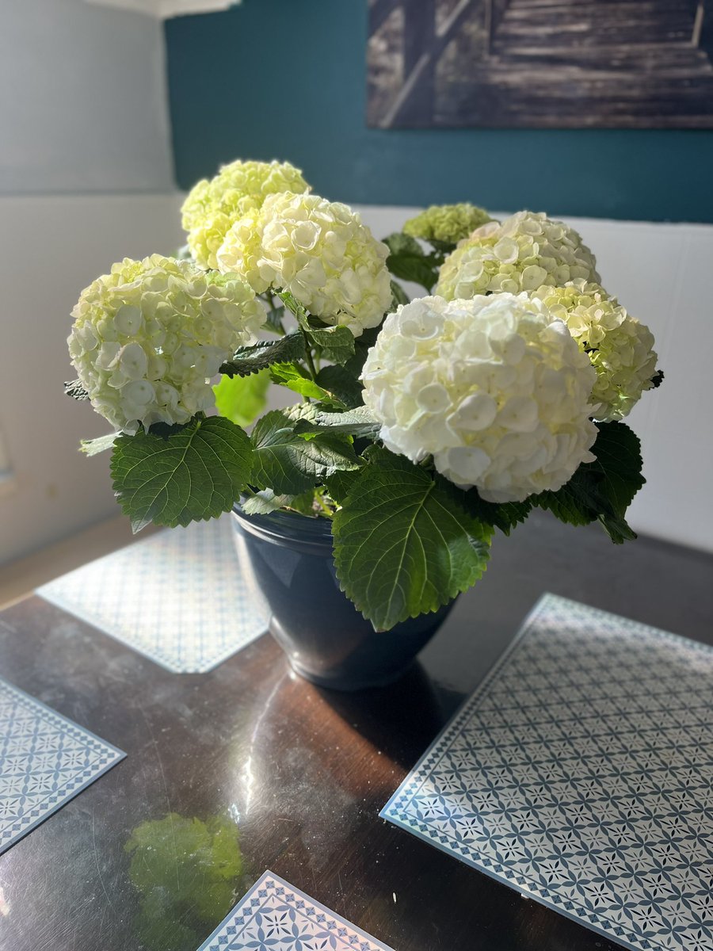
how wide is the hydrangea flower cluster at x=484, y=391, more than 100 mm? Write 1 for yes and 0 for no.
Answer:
1
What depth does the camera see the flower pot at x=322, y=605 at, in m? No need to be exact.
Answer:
That's 0.86 m.
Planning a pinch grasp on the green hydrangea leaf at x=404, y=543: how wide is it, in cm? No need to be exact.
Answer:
It measures about 11 cm.
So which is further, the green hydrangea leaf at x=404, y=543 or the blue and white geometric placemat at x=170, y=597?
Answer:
It would be the blue and white geometric placemat.
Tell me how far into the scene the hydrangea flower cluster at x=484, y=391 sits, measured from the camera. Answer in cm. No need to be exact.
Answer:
Estimated at 66 cm.
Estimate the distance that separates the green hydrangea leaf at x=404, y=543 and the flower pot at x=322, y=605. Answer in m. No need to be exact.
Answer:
Around 0.16 m, point to point.
